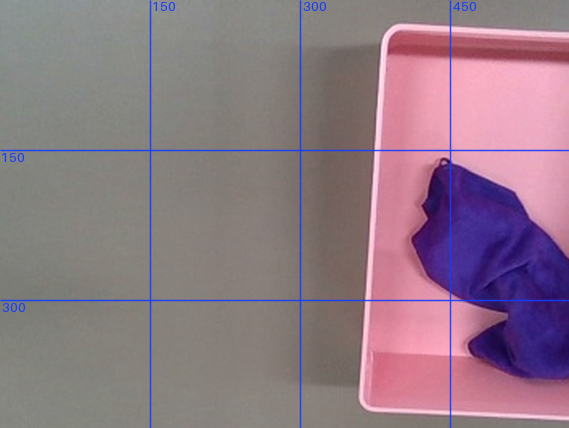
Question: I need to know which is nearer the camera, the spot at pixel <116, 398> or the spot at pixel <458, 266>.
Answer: the spot at pixel <458, 266>

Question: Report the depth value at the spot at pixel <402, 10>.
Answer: 55.1 cm

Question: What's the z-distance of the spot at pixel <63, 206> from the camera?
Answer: 62.3 cm

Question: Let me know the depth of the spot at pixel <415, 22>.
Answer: 55.2 cm

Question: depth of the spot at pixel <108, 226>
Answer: 62.3 cm

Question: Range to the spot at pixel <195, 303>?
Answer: 63.5 cm

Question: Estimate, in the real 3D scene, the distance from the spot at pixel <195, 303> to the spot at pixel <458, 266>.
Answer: 26.5 cm

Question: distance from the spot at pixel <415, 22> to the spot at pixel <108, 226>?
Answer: 34.4 cm

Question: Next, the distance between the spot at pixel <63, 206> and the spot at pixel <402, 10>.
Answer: 36.7 cm

